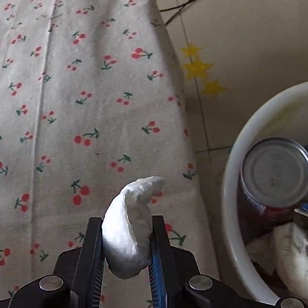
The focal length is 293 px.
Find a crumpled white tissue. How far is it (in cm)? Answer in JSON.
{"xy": [131, 233], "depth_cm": 10.0}
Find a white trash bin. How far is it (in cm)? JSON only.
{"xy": [259, 116], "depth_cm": 19.9}
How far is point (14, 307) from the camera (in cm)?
6.1
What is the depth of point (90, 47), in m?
0.255
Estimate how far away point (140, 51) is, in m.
0.242
